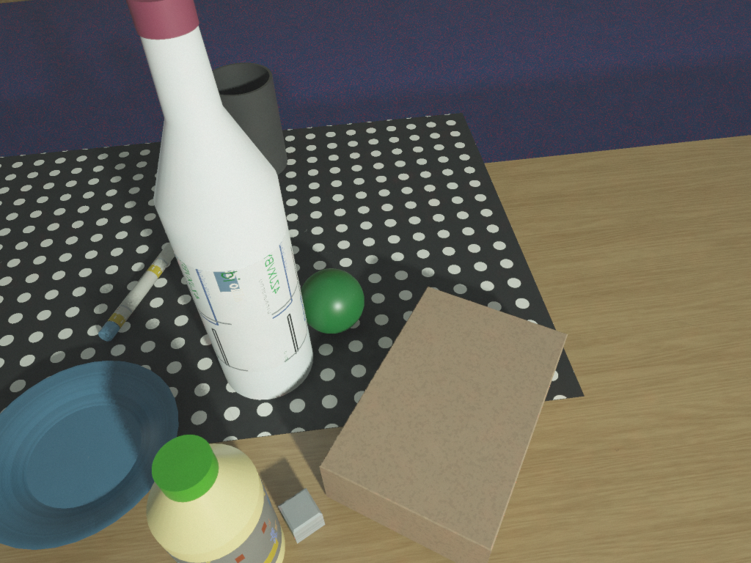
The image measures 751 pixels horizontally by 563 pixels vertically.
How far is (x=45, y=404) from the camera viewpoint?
44.8 centimetres

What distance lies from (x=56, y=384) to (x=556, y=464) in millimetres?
396

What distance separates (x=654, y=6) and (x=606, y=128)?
107.4 cm

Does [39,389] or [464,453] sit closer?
[464,453]

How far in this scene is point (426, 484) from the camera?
1.160ft

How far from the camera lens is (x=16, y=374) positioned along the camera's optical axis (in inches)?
19.05

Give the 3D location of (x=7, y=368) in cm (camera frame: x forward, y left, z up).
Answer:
(48.8, 31.9, -7.5)

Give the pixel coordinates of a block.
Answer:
(301, 515)

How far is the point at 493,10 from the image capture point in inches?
99.65

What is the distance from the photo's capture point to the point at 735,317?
49.9cm

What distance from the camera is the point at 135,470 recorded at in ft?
1.353

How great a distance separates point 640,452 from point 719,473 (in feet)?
0.174

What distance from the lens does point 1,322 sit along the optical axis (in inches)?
20.64

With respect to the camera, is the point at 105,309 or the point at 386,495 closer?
the point at 386,495

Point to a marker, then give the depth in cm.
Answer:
(136, 294), 52.7 cm

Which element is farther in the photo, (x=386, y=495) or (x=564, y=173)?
(x=564, y=173)

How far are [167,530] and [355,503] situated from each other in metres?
0.133

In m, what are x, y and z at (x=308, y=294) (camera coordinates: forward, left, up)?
(0.469, 0.056, -0.011)

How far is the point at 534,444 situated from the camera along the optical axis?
424mm
